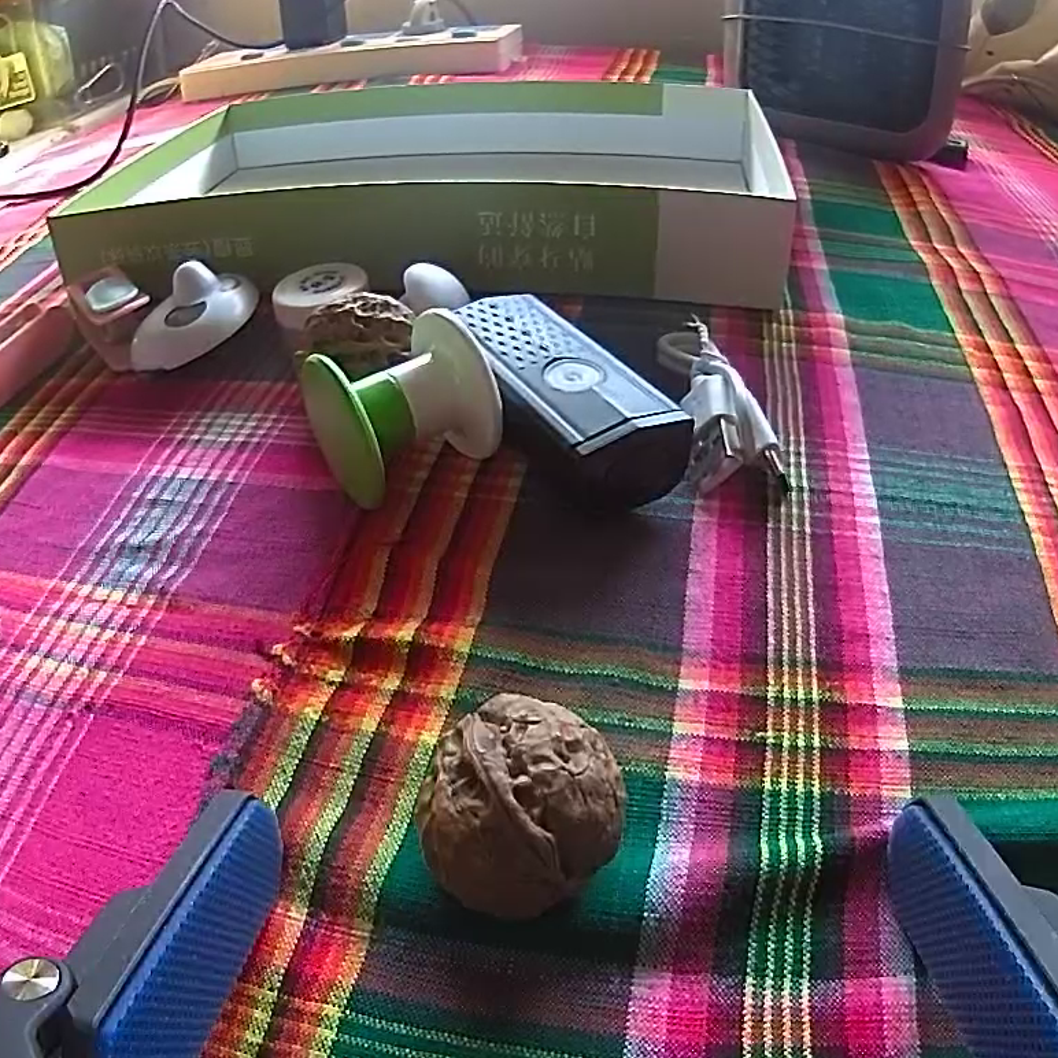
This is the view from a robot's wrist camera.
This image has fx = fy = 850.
Looking at the walnut at pixel (525, 805) and the round white gadget at pixel (206, 310), the camera sits closer to the walnut.
The breadth of the walnut at pixel (525, 805) is about 25 millimeters.
